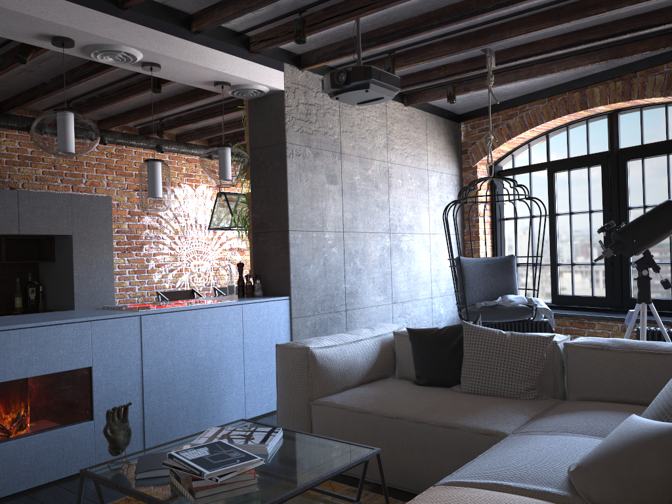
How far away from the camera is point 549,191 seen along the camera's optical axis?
607cm

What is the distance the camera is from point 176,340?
11.9 feet

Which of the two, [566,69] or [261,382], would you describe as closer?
[261,382]

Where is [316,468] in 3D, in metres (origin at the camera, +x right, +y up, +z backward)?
(-0.07, -0.73, -1.99)

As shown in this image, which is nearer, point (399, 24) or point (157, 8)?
point (157, 8)

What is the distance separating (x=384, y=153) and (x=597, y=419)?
3527mm

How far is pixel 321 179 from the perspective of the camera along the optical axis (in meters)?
4.75

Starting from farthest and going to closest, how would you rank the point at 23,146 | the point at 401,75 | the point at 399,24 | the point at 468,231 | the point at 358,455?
the point at 468,231, the point at 23,146, the point at 401,75, the point at 399,24, the point at 358,455

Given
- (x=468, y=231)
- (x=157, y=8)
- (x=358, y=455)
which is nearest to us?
(x=358, y=455)

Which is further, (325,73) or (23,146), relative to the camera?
(23,146)

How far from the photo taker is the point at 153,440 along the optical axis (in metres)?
3.48

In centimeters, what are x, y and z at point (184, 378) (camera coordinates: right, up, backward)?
(-96, -78, -366)

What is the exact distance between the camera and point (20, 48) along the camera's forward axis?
3.90 meters

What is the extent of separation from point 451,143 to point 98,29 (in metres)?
4.19

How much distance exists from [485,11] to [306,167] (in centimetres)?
174

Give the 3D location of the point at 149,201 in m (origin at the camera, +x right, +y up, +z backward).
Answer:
(-1.18, 0.34, -3.68)

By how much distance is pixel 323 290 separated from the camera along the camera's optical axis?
4.73m

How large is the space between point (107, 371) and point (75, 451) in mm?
439

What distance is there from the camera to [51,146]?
3189 mm

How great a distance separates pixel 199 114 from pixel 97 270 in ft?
6.30

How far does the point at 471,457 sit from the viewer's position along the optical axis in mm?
2531

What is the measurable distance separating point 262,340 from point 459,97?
338 cm

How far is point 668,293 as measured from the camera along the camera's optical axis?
38500 millimetres
